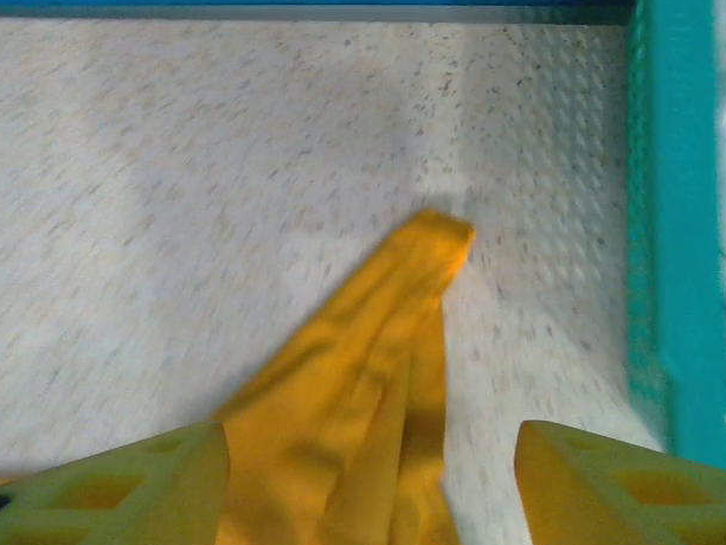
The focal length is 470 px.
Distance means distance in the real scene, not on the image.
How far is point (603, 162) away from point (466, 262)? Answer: 82mm.
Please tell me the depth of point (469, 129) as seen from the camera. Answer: 229mm.
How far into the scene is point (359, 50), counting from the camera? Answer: 240mm.
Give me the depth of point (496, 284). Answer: 217mm.
